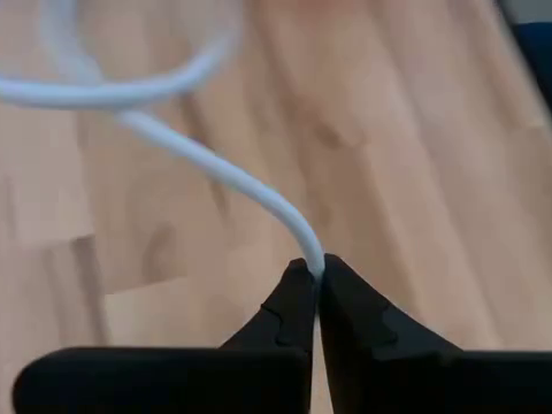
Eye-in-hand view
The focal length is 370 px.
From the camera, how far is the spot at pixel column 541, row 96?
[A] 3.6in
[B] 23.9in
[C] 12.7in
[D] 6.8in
C
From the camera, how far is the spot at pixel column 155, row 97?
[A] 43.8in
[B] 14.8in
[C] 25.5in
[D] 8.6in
D
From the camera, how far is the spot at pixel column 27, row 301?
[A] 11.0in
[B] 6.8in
B
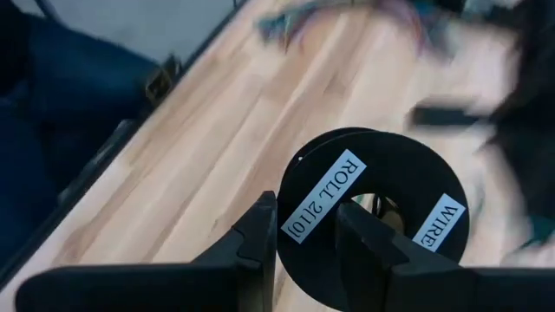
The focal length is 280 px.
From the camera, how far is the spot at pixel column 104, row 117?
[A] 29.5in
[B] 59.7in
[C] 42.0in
A
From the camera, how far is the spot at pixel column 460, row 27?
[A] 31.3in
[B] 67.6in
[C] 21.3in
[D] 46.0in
C
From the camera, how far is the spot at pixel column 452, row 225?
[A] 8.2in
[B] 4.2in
B
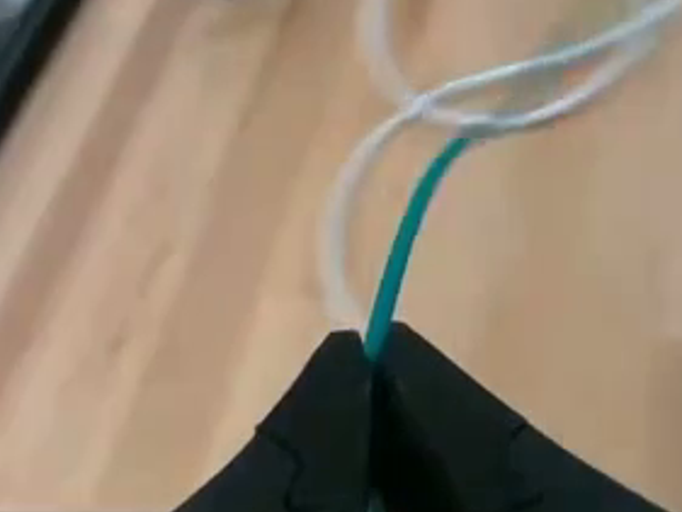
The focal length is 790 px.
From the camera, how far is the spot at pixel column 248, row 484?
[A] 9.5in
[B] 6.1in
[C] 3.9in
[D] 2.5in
D
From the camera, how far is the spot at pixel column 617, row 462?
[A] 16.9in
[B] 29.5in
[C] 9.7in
C
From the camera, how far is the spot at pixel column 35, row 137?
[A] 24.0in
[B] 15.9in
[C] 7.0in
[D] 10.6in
B
